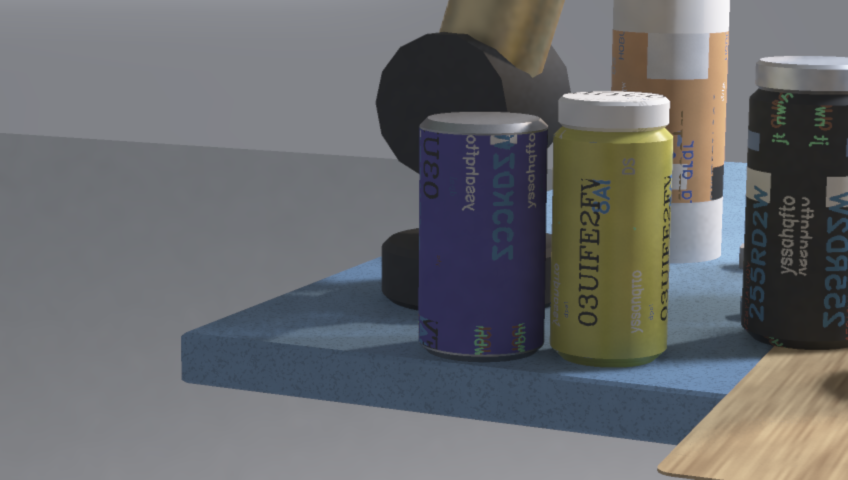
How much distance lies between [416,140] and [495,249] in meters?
0.142

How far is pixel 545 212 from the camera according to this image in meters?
0.938

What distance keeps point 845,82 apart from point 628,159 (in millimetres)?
124

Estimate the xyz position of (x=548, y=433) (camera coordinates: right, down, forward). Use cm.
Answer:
(20.0, 31.1, 293.2)

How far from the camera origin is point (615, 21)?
1198 mm

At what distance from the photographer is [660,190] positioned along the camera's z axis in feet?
2.983

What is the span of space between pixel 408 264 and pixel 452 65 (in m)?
0.117

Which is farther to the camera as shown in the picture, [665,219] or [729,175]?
[729,175]

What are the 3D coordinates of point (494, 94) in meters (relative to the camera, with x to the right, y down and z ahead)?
(0.039, -0.081, 1.011)

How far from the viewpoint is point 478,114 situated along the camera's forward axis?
37.55 inches

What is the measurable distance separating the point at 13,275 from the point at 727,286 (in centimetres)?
324.8

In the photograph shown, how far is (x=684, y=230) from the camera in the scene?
119.2 cm

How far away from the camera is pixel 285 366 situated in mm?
969

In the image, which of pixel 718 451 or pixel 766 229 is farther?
pixel 766 229

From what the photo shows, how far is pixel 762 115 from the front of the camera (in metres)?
0.945

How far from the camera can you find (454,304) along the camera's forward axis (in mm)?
925

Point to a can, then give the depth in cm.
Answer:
(482, 235), 91.5 cm

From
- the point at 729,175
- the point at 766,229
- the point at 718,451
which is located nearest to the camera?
the point at 718,451
